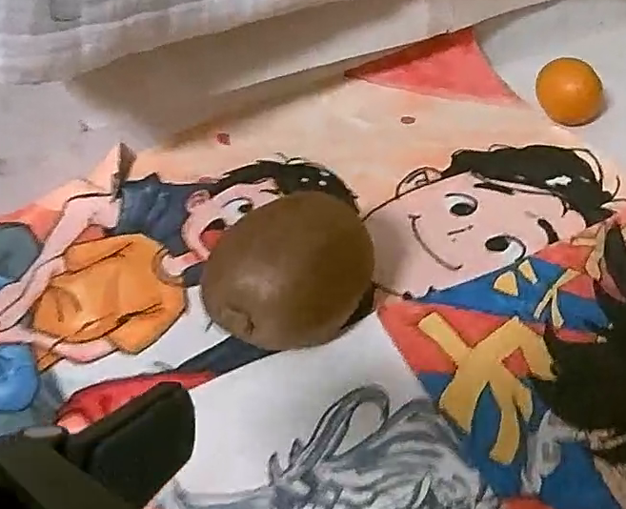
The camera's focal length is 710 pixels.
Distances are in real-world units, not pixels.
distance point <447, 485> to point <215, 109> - 226 millimetres
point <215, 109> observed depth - 354 millimetres
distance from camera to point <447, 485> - 205 millimetres
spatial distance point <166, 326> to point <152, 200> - 83 millimetres
